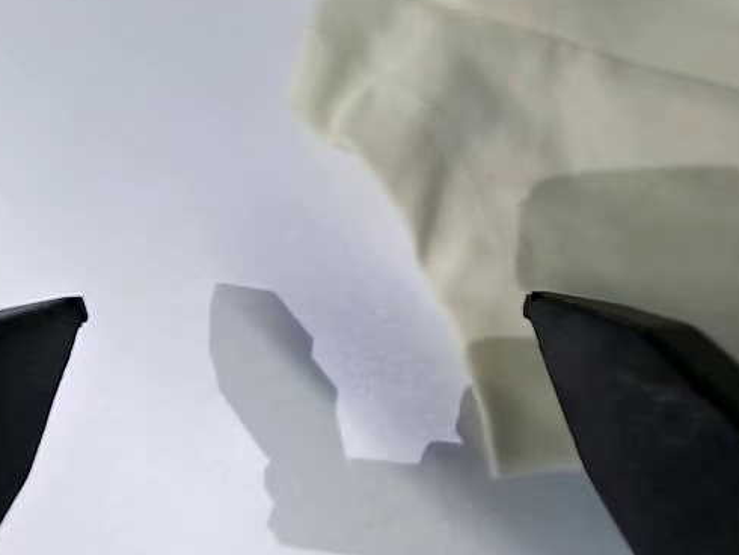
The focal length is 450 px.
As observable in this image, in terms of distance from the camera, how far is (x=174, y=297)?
146 mm

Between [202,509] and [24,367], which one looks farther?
[202,509]

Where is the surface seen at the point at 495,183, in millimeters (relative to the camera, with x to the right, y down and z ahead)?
(34, -25, 128)

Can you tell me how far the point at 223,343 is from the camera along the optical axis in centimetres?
13.9

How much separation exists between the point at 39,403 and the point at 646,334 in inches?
4.07

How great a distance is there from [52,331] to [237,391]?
58 millimetres

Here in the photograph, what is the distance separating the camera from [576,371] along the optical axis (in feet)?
0.273

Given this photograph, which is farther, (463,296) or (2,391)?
(463,296)

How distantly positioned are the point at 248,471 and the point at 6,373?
0.238ft

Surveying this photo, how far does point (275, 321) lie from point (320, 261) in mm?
23

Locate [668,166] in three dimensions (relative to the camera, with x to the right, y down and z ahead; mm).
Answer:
(74, -27, 120)

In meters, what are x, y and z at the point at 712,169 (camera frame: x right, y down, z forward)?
(0.084, -0.026, 0.118)

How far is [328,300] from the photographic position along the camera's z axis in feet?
0.442

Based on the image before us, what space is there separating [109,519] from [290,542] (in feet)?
0.192

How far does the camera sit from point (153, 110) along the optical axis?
0.165 meters

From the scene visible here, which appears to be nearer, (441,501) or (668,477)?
(668,477)

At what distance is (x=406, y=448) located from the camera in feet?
0.395

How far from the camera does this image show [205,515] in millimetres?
124

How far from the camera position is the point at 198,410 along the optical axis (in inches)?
5.32

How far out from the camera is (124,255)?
0.503 ft

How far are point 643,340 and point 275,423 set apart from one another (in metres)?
0.098
